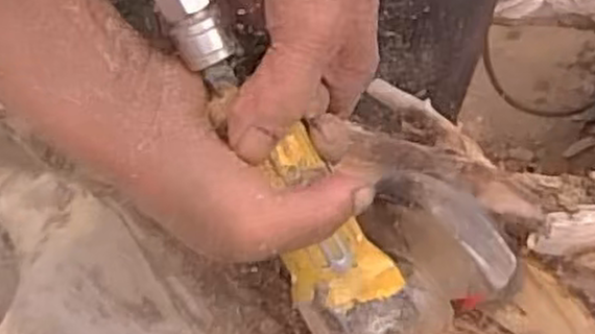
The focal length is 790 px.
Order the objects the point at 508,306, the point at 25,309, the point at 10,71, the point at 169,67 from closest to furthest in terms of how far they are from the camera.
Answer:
the point at 10,71
the point at 169,67
the point at 508,306
the point at 25,309

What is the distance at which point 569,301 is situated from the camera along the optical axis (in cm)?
40.2

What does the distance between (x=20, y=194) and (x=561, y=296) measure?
1.232 ft

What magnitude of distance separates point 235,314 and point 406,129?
0.181 metres

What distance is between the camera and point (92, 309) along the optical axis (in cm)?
47.0

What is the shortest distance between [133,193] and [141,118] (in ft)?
0.116

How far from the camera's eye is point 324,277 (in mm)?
391

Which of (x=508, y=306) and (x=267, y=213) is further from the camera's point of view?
(x=508, y=306)

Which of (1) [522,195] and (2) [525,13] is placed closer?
(1) [522,195]

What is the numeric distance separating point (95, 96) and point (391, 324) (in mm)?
181

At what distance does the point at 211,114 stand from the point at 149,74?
3.3 cm

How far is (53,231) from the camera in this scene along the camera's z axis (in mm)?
542

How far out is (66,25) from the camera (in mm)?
342

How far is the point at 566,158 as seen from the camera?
1.358 m

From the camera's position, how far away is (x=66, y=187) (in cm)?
55.5

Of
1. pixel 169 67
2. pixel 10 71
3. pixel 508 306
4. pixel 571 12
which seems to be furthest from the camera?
pixel 571 12

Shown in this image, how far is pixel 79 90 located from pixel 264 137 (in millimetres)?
80

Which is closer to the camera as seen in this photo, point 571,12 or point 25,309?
point 25,309

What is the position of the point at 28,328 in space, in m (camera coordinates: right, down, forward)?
(-0.162, 0.097, 0.503)

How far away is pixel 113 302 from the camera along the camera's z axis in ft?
1.544

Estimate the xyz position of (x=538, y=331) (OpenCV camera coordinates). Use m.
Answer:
(0.139, 0.095, 0.448)

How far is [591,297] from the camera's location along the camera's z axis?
0.395 meters

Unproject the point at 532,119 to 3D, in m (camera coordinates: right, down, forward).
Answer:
(0.436, -0.088, 1.422)
